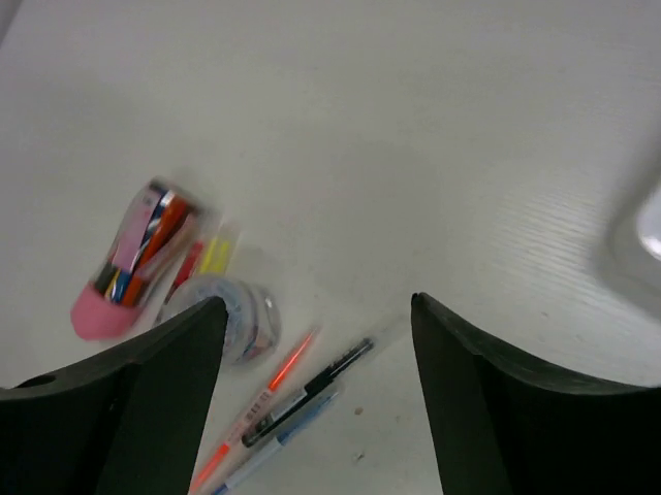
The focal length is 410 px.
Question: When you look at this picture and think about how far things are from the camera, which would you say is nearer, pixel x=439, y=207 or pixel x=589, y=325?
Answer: pixel x=589, y=325

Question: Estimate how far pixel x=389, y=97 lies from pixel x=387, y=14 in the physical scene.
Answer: around 70 mm

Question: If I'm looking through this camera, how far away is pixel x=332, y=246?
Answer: around 284 mm

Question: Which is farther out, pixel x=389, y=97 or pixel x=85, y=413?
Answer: pixel x=389, y=97

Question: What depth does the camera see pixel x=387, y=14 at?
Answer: around 306 mm

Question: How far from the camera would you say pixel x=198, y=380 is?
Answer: around 120 mm

